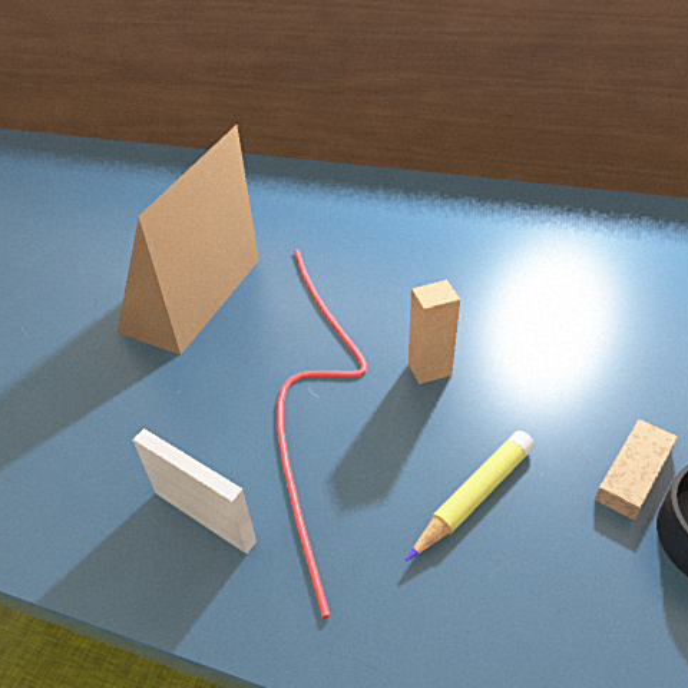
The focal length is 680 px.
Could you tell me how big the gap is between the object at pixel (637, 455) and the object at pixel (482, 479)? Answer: ~5.6 cm.
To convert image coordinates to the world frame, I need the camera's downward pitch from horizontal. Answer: ~46 degrees.
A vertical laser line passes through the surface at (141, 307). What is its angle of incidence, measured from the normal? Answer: ~90 degrees.
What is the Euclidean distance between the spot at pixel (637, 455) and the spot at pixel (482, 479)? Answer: ~12.2 cm.
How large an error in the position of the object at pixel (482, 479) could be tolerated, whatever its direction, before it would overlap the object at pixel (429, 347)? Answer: ~8.5 cm.
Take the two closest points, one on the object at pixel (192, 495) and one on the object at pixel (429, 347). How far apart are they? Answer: ~20.9 cm.
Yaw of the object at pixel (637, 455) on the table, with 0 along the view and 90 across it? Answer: ~38 degrees.
